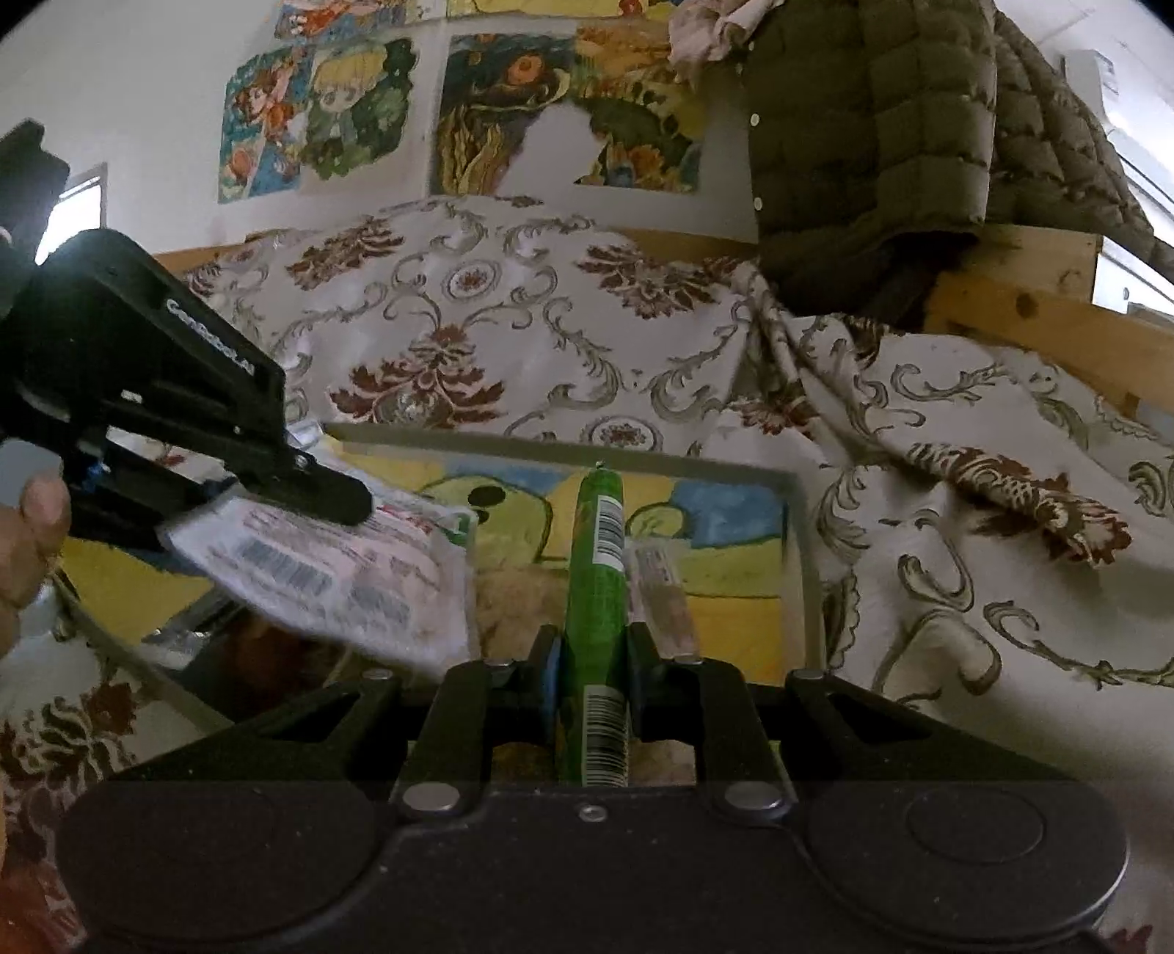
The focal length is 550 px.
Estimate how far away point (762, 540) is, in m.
0.290
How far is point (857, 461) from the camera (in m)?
0.365
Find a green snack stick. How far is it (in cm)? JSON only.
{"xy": [593, 707], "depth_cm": 11.2}
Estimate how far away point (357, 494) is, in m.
0.189
